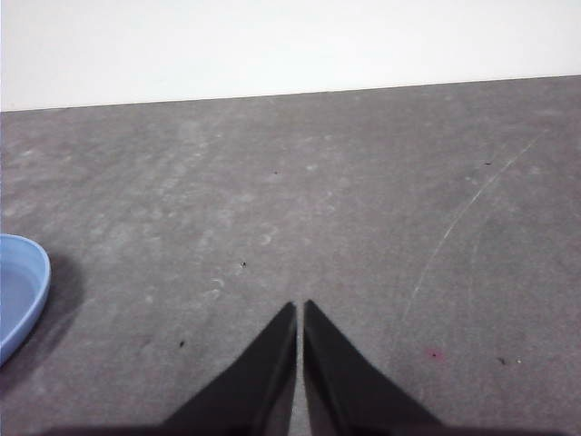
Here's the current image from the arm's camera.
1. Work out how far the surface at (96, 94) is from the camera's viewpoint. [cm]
72.2 centimeters
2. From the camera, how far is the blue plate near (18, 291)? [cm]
32.2 centimeters
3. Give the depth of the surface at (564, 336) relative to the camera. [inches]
9.8 inches
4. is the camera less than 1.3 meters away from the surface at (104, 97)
yes
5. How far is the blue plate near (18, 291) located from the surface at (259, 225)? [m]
0.198 meters
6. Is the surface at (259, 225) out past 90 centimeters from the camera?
no
